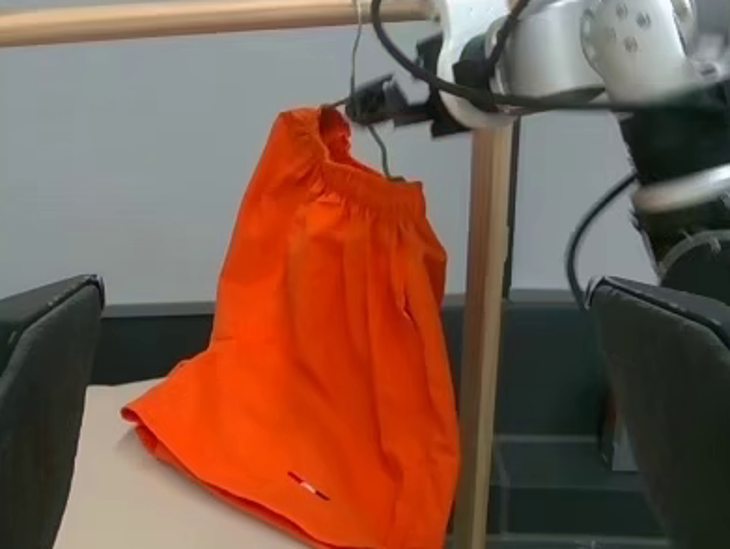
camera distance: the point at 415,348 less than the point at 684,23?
No
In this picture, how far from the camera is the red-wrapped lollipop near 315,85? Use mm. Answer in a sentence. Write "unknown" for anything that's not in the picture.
unknown
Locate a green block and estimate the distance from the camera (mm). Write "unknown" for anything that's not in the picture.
unknown
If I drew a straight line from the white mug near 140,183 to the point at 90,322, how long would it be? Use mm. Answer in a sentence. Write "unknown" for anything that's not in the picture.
unknown
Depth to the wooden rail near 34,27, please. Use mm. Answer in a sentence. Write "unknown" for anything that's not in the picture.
In this image, the depth of the wooden rail near 34,27 is roughly 538 mm.
